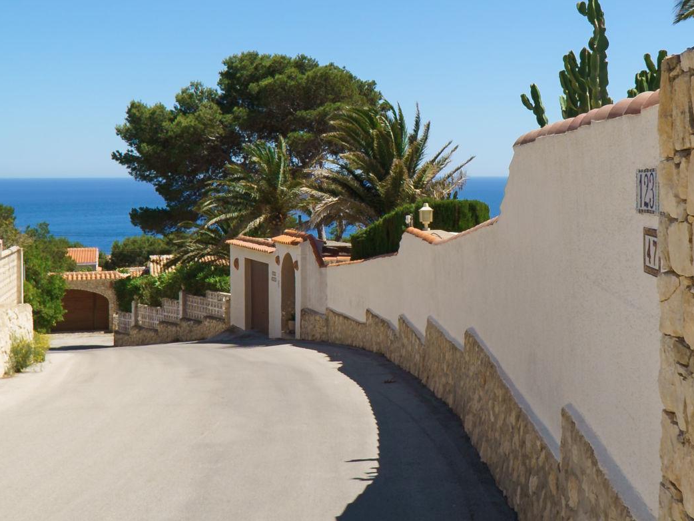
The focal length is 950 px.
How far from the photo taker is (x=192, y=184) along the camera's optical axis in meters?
46.2

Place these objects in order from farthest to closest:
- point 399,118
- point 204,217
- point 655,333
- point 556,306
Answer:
point 204,217, point 399,118, point 556,306, point 655,333

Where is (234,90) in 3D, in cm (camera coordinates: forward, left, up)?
(4489, 528, 802)

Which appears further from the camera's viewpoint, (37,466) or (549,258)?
(37,466)

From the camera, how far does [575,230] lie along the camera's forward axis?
6.43 meters

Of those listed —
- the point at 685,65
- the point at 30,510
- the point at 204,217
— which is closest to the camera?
the point at 685,65

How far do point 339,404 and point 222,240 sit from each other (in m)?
23.1

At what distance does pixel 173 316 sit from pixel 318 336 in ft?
46.0

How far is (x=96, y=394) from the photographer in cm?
1595

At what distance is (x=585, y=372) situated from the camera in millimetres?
6200

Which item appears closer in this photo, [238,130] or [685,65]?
[685,65]

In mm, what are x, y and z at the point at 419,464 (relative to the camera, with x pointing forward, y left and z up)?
(10148, -782, -2124)

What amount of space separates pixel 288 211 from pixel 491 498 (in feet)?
84.7

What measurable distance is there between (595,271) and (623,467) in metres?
1.22

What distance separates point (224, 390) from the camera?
15639 mm

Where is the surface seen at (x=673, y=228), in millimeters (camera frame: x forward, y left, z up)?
(3808, -1346, 128)

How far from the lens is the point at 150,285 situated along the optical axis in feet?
131

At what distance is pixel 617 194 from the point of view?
5281 mm

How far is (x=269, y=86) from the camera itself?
43.0 m

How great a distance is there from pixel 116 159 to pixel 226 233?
41.2 ft

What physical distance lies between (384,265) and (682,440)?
51.1 feet

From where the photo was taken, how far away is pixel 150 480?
9.77 meters

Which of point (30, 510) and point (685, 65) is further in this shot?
point (30, 510)
